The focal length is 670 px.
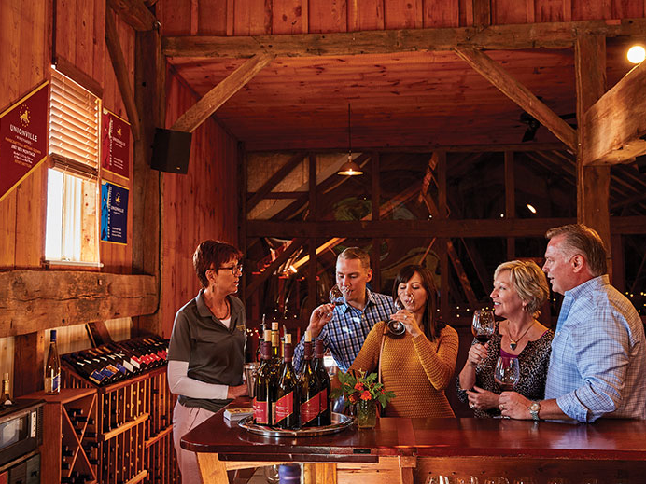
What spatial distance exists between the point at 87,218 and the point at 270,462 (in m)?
2.65

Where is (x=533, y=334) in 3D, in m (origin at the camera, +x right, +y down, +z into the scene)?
(0.92, 0.41, 2.94)

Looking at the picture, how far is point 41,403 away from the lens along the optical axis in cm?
312

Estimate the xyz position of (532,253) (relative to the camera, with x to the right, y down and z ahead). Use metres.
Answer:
(3.06, 0.16, 9.79)

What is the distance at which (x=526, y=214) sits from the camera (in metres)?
9.59

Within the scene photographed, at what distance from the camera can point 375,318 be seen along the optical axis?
12.3ft

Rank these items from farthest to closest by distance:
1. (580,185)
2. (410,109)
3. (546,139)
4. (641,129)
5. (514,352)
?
(546,139) → (410,109) → (580,185) → (641,129) → (514,352)

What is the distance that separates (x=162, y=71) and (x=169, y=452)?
3070 millimetres

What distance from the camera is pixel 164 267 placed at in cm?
578

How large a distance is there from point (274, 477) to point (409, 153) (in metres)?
7.19

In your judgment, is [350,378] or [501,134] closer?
[350,378]

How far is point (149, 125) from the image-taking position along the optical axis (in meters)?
5.32

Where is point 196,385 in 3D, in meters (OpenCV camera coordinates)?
(-0.60, 0.68, 3.16)

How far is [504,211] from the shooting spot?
9542 millimetres

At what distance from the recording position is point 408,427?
2.48 m

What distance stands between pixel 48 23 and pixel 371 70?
122 inches

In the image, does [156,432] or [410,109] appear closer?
[156,432]

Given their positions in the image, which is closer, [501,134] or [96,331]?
[96,331]

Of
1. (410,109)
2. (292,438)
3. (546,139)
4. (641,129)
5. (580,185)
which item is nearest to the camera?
(292,438)

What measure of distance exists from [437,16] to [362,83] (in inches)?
48.6

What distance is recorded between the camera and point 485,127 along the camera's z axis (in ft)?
27.5

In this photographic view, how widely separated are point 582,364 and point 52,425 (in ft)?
8.12

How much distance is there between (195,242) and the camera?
269 inches
